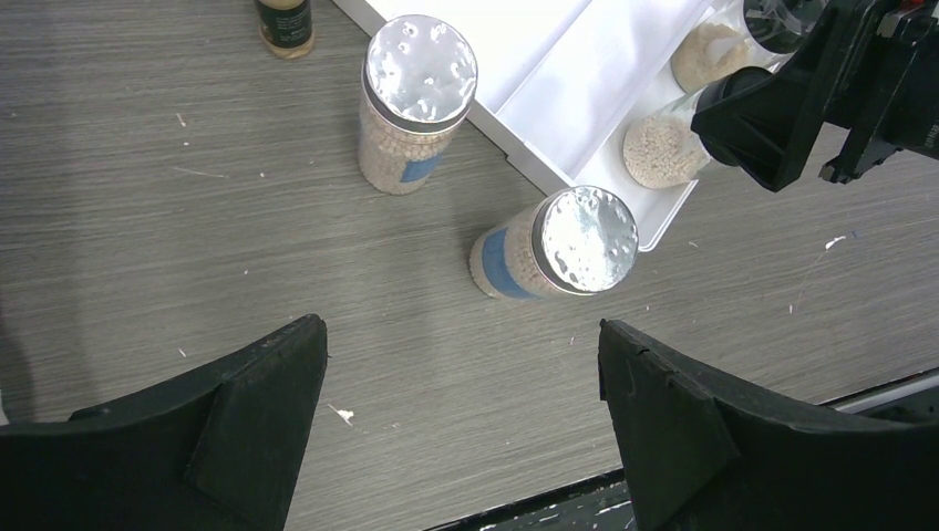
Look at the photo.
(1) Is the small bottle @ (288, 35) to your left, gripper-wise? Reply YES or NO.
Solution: YES
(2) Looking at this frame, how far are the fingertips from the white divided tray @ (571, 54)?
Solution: 35.2 cm
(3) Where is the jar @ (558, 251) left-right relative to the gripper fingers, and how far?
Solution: 4.8 cm right
